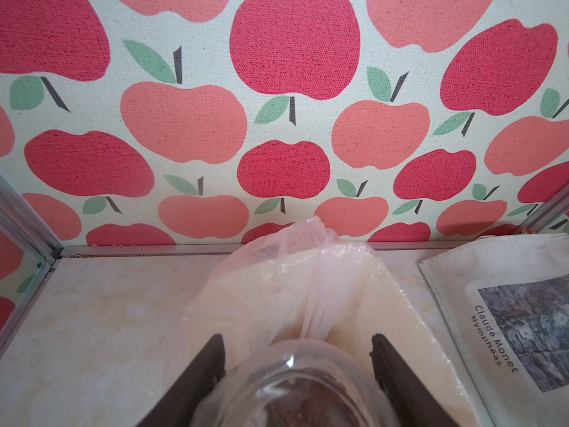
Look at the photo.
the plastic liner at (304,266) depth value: 25.9 centimetres
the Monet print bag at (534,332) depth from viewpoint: 39.3 centimetres
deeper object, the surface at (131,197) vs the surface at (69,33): the surface at (131,197)
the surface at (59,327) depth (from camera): 44.0 centimetres
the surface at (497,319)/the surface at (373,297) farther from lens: the surface at (497,319)
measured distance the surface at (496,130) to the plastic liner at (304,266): 48.6 centimetres
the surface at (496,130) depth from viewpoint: 44.5 centimetres
